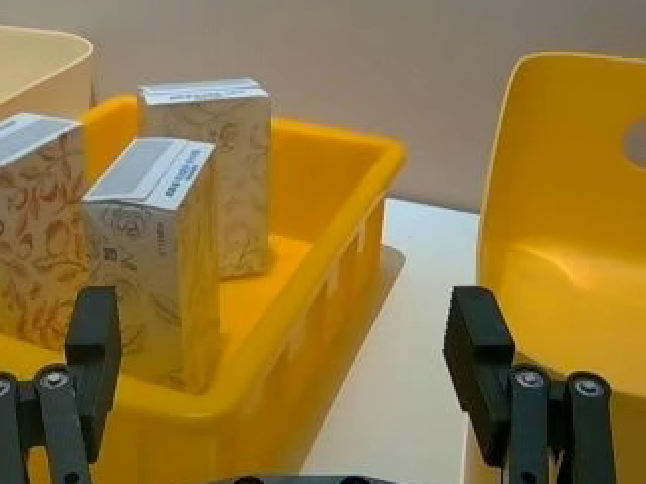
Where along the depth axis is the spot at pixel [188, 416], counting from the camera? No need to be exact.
Roughly 23 centimeters from the viewpoint.
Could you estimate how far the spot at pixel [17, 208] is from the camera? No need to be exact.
The camera is 30 centimeters from the spot at pixel [17, 208].
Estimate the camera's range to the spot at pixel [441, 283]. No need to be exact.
Looks like 44 centimeters.
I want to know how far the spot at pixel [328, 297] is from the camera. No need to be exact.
The spot at pixel [328, 297] sits about 34 centimeters away.
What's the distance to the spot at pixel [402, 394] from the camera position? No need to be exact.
The camera is 36 centimeters from the spot at pixel [402, 394].
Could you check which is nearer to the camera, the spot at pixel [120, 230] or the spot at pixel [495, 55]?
The spot at pixel [120, 230] is the nearer one.
